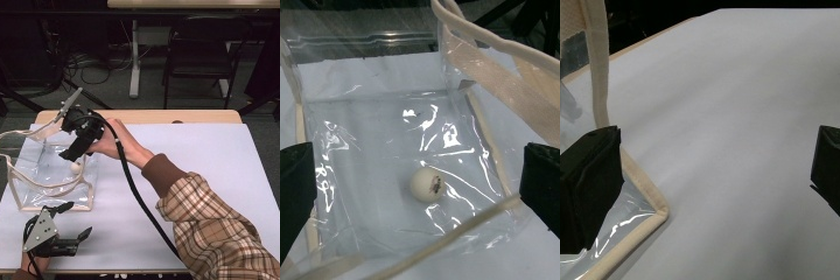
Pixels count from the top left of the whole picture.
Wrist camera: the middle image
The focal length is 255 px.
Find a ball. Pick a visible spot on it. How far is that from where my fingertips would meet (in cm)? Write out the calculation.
Where the fingertips would meet: at (417, 154), depth: about 11.2 cm
Ball: at (427, 186), depth: about 30.9 cm
Ahead = object depth - fingertip depth = 30.9 - 11.2 = 19.7 cm
Right of the fingertips: about 2.8 cm
Down from the fingertips: about 5.0 cm
Total distance = sqrt(ahead^2 + right^2 + down^2) = sqrt(19.7^2 + 2.8^2 + 5.0^2) = 20.5 cm
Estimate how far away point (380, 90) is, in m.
0.362
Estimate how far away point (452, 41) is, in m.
0.228
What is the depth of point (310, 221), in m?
0.271
